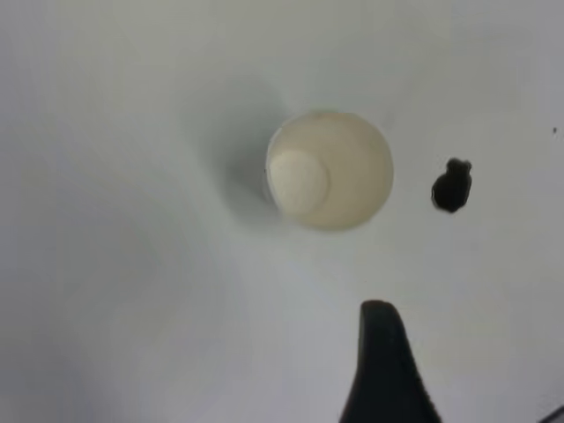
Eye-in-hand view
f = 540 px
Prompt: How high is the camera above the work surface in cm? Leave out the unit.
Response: 46.6

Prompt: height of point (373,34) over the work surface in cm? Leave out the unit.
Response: 0.0

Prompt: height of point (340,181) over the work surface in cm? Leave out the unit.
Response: 2.6

